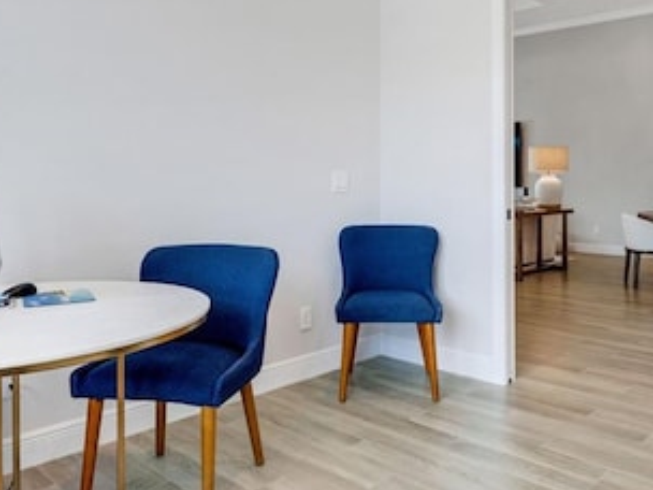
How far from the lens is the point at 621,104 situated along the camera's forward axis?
301 inches

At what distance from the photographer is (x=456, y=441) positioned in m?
2.75

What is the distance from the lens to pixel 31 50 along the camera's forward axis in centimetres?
249

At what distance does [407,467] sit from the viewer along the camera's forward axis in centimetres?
253

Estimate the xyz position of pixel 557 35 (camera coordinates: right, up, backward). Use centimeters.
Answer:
(310, 281, -809)

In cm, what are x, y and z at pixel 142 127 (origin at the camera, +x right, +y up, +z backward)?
(-79, 52, -283)

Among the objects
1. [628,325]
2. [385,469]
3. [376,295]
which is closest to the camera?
[385,469]

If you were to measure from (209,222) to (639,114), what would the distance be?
6426 mm

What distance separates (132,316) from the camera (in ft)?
5.98

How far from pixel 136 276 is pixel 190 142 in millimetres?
647

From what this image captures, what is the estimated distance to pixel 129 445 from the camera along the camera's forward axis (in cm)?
284

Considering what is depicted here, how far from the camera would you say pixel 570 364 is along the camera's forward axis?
368 centimetres

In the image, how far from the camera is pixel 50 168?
2.59m

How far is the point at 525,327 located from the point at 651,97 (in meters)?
4.48

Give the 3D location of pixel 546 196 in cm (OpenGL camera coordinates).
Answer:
(253, 56, -712)

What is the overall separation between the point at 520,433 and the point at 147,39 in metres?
2.36

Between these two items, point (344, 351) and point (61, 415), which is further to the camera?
point (344, 351)

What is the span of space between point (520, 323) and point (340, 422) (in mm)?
2157

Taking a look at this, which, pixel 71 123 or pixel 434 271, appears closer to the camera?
pixel 71 123

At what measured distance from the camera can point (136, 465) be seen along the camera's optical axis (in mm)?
2660

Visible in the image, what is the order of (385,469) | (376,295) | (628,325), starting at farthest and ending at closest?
(628,325)
(376,295)
(385,469)

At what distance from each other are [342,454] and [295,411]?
53cm

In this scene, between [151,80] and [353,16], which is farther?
[353,16]
